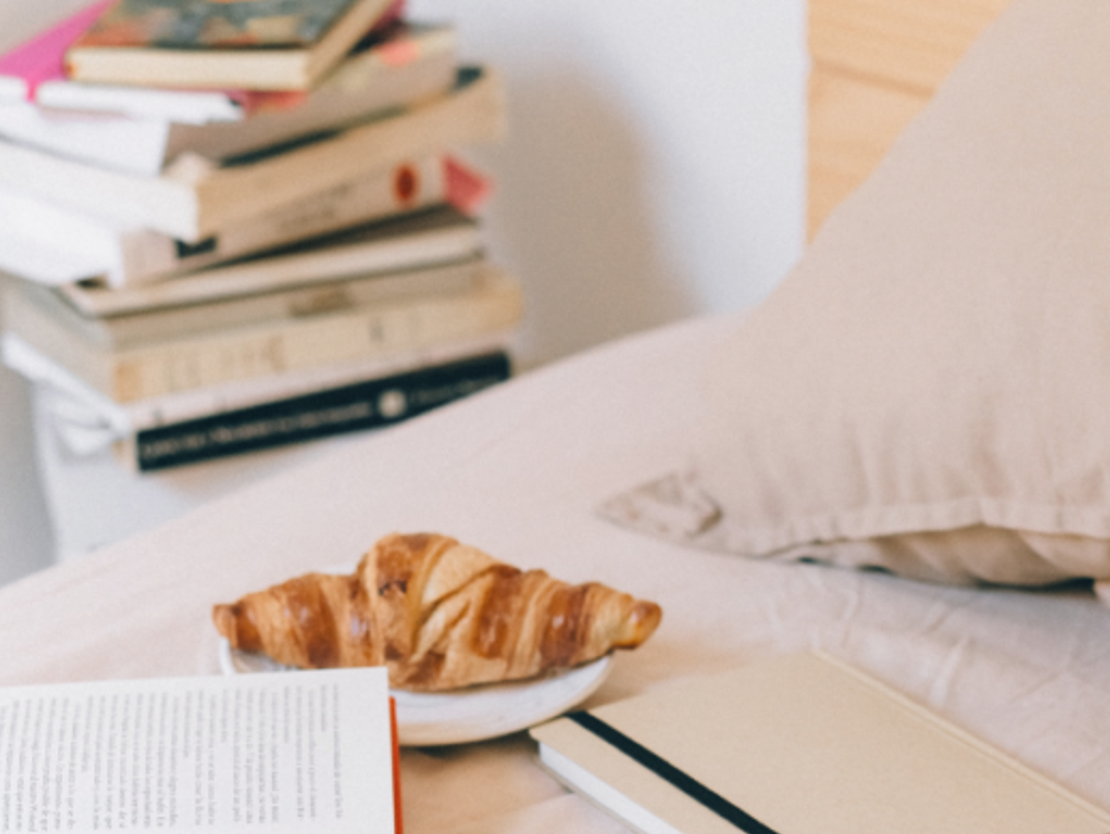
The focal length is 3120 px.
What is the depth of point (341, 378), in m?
1.571
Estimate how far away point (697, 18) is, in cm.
168.1
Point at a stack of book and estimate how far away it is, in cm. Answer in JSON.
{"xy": [241, 213], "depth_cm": 148.5}
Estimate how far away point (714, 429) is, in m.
1.197
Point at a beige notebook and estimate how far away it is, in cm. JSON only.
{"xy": [823, 794], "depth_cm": 103.1}
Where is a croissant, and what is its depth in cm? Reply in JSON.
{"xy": [438, 616], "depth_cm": 107.9}
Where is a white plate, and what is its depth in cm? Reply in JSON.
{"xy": [463, 706], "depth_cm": 107.4}
